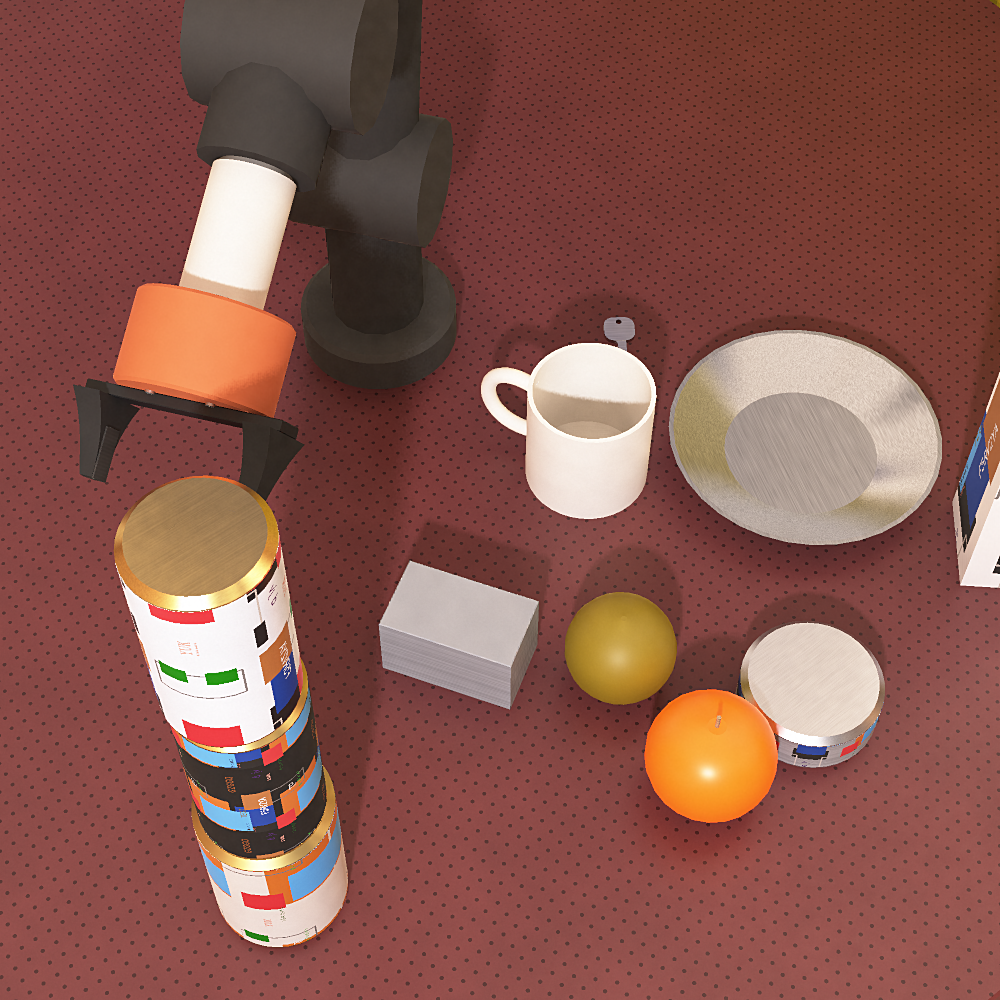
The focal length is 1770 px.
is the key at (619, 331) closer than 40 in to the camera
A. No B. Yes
A
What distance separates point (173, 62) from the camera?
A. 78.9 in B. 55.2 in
B
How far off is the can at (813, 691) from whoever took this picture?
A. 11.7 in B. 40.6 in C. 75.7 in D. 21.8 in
B
